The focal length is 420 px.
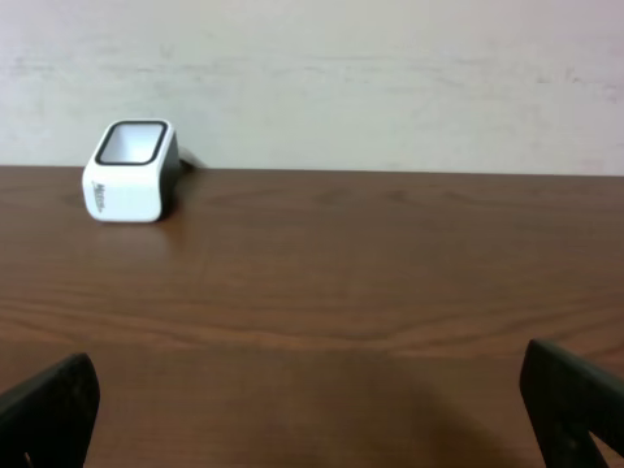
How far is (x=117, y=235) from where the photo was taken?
451 millimetres

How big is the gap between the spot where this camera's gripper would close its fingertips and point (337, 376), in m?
0.214

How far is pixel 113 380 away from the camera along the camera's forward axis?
0.956 feet

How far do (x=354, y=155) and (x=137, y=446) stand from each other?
1.469 ft

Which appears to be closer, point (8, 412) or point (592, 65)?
point (8, 412)

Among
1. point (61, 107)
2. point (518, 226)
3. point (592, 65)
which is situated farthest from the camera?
point (61, 107)

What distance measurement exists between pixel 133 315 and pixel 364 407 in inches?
7.94

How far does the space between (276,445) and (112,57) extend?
1.670 ft

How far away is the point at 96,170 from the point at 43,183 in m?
0.176

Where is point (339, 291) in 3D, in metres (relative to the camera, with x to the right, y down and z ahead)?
(0.025, 0.051, 0.375)

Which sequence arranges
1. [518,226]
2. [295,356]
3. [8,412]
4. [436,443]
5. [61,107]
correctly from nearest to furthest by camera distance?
[8,412]
[436,443]
[295,356]
[518,226]
[61,107]

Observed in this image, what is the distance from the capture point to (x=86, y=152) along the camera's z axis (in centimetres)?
60.2

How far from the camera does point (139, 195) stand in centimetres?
45.7

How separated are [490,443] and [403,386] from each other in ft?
0.200

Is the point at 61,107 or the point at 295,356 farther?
the point at 61,107

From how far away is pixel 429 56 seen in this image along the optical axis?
521mm

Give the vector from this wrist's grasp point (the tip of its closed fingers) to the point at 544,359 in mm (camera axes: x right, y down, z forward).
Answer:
(51, -9, -7)

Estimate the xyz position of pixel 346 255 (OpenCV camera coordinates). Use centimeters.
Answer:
(3.4, 2.1, 42.3)

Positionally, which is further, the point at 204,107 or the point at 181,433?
the point at 204,107

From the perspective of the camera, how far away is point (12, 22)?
514 mm

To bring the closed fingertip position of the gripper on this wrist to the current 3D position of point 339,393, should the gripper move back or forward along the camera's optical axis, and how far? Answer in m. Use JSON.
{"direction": "forward", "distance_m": 0.191}

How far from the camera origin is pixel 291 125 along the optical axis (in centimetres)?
57.2

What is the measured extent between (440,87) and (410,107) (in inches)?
1.69

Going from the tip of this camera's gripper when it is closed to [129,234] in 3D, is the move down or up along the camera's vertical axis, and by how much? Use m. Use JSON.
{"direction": "up", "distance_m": 0.034}

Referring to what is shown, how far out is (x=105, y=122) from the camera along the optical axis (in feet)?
1.896

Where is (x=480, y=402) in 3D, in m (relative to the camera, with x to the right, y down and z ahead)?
(0.111, 0.111, 0.280)

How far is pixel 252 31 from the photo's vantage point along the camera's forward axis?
1.678 ft
